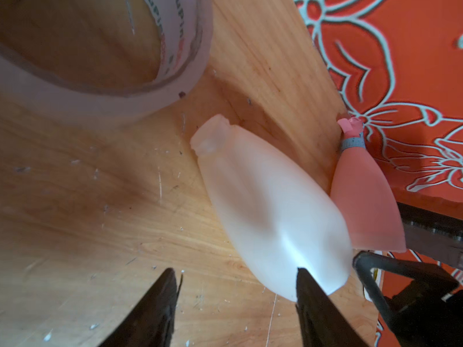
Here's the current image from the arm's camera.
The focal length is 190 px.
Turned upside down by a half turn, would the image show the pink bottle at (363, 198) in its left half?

yes

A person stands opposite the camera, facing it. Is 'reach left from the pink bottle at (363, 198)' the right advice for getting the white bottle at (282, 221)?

no

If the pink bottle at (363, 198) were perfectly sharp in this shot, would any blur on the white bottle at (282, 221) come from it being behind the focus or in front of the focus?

in front of the focus

